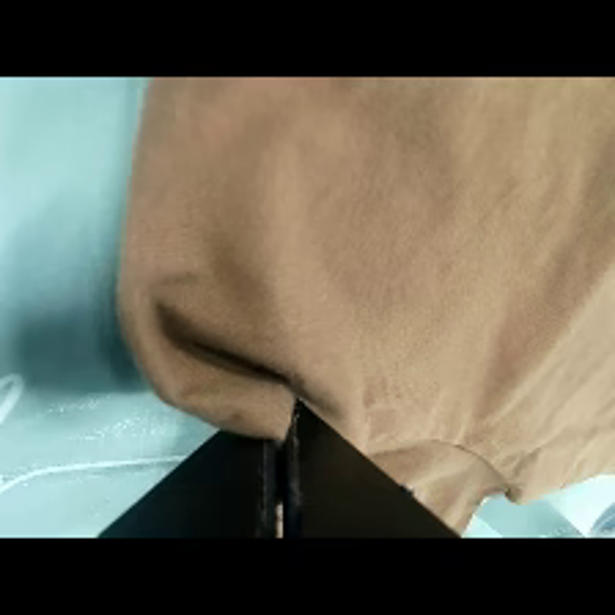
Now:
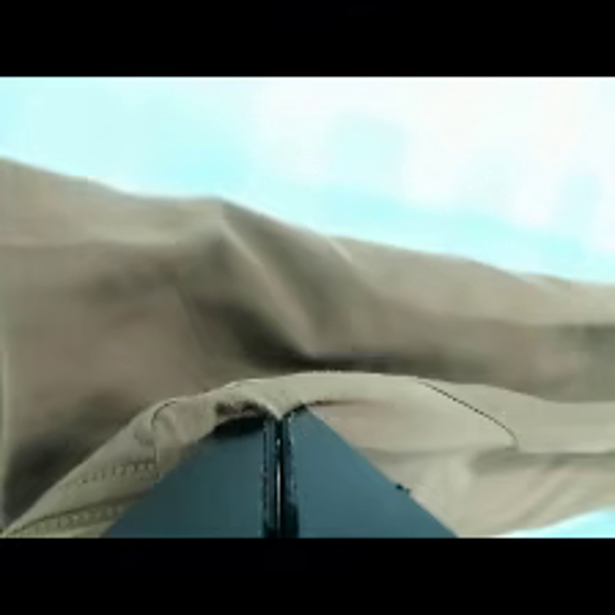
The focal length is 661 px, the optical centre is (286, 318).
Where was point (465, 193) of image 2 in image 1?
out of view
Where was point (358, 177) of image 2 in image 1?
out of view
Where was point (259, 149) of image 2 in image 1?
out of view
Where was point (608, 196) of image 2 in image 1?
out of view
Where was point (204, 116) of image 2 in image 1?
out of view
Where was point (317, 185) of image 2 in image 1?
out of view
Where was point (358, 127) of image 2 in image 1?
out of view
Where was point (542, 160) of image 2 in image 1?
out of view
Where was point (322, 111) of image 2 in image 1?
out of view
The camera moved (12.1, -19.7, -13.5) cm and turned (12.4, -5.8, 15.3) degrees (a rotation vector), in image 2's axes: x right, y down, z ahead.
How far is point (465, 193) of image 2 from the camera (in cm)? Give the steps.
Match in image 1: out of view, so can't triangulate
Depth ≈ 30.4 cm
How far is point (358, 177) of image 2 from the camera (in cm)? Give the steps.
Match in image 1: out of view, so can't triangulate
Depth ≈ 26.8 cm
